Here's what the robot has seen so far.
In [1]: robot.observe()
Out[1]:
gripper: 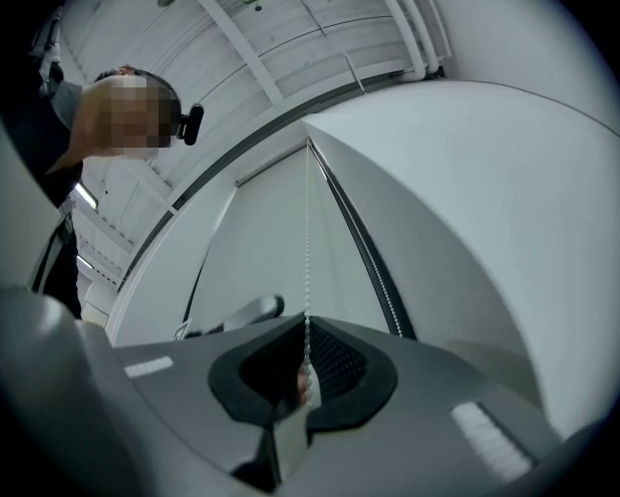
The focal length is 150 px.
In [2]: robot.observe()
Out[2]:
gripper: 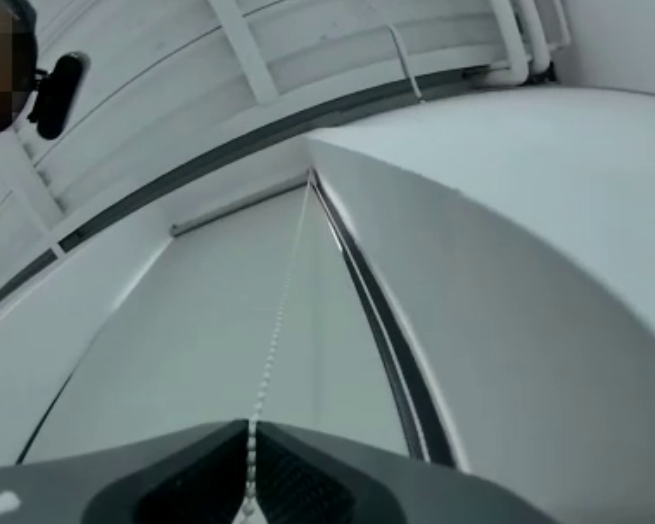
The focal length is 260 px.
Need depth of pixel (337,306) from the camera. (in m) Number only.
0.42
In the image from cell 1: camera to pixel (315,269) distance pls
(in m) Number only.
0.36
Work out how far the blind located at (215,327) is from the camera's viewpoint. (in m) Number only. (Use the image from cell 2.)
0.45
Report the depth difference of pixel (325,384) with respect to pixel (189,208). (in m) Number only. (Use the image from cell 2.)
-0.83
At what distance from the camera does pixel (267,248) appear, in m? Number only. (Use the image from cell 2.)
0.69
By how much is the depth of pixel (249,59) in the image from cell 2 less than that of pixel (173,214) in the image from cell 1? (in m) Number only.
0.44
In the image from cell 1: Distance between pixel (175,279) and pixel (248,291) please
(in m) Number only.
0.41
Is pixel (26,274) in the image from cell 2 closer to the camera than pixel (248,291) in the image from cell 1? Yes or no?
no
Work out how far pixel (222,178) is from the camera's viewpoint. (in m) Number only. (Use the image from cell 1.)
1.06
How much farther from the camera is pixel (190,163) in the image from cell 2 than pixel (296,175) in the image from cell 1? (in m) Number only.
0.40
